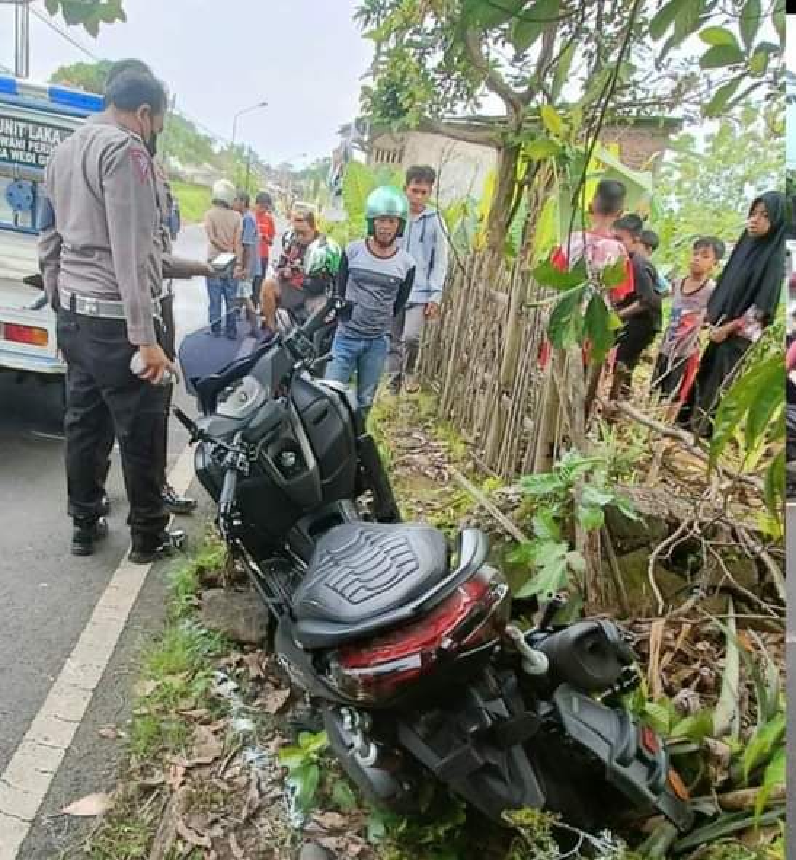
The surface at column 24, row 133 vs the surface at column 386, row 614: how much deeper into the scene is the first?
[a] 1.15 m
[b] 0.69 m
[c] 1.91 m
a
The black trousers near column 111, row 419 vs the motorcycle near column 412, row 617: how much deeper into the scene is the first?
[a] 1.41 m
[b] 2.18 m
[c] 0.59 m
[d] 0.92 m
a
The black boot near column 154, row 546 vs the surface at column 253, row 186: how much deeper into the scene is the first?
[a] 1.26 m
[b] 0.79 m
b
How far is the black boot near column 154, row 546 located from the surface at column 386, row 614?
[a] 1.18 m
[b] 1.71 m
b
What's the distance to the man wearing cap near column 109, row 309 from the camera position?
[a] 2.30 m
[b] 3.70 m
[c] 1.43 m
b
